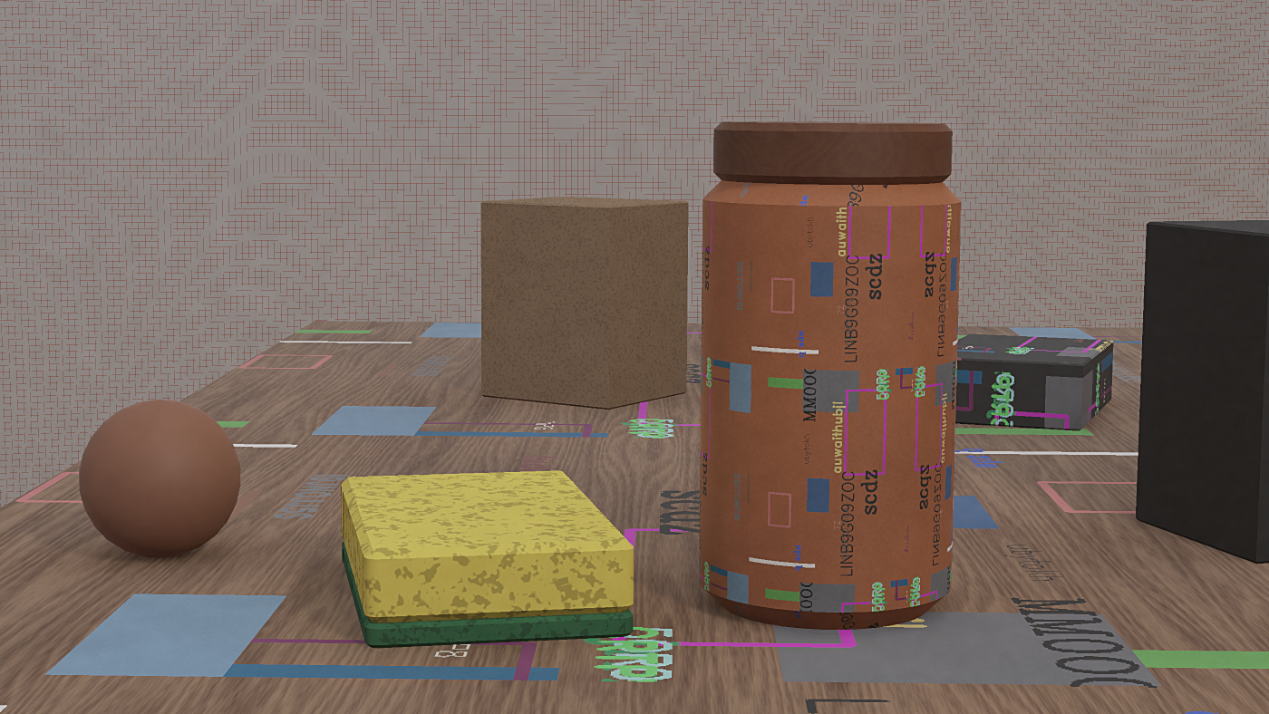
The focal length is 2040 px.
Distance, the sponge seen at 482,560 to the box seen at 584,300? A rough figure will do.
0.40 m

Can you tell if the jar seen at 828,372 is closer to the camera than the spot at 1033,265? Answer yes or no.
yes

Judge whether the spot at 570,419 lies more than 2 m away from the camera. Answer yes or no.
no

